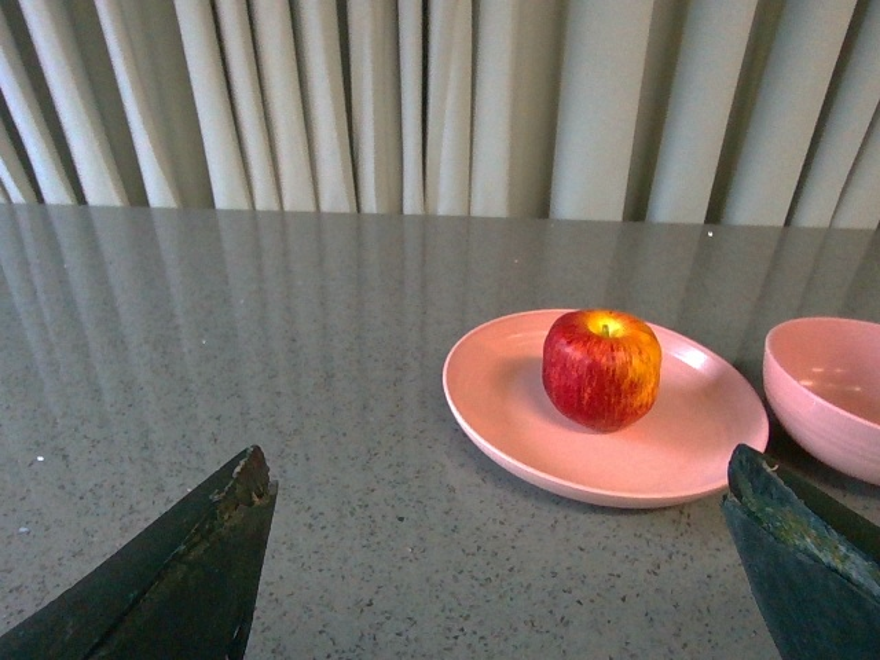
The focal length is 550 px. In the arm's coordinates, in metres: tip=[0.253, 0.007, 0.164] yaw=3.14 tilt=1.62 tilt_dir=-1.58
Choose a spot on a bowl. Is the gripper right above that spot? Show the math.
Bowl: at (820, 360)
Where the gripper would land: below the picture
Error right in the picture: about 0.256 m
Error up in the picture: about 0.239 m
Picture right, in the arm's axes = (cos(yaw), sin(yaw)) = (cos(3.14), sin(3.14)) = (-1.000, 0.002)
Picture up, in the arm's axes = (-sin(yaw), cos(yaw)) = (-0.002, -1.000)
Move = error right * picture right + error up * picture up = 0.256 * (-1.000, 0.002) + 0.239 * (-0.002, -1.000) = (-0.256, -0.238) m
Target = tip + move = (0.253, 0.007) + (-0.256, -0.238) = (-0.003, -0.231) m
Distance to move = sqrt((-0.256)^2 + (-0.238)^2) = 0.350 m
Lined up (within 0.02 m)? 0.350 >= 0.02, so no
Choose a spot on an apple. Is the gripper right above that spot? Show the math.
Apple: at (600, 367)
Where the gripper would land: below the picture
Error right in the picture: about 0.084 m
Error up in the picture: about 0.181 m
Picture right, in the arm's axes = (cos(yaw), sin(yaw)) = (cos(3.14), sin(3.14)) = (-1.000, 0.002)
Picture up, in the arm's axes = (-sin(yaw), cos(yaw)) = (-0.002, -1.000)
Move = error right * picture right + error up * picture up = 0.084 * (-1.000, 0.002) + 0.181 * (-0.002, -1.000) = (-0.084, -0.181) m
Target = tip + move = (0.253, 0.007) + (-0.084, -0.181) = (0.169, -0.174) m
Distance to move = sqrt((-0.084)^2 + (-0.181)^2) = 0.200 m
Lined up (within 0.02 m)? 0.200 >= 0.02, so no
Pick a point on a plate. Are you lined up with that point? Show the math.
Plate: at (667, 459)
Where the gripper would land: below the picture
Error right in the picture: about 0.128 m
Error up in the picture: about 0.166 m
Picture right, in the arm's axes = (cos(yaw), sin(yaw)) = (cos(3.14), sin(3.14)) = (-1.000, 0.002)
Picture up, in the arm's axes = (-sin(yaw), cos(yaw)) = (-0.002, -1.000)
Move = error right * picture right + error up * picture up = 0.128 * (-1.000, 0.002) + 0.166 * (-0.002, -1.000) = (-0.128, -0.166) m
Target = tip + move = (0.253, 0.007) + (-0.128, -0.166) = (0.125, -0.159) m
Distance to move = sqrt((-0.128)^2 + (-0.166)^2) = 0.210 m
Lined up (within 0.02 m)? 0.210 >= 0.02, so no
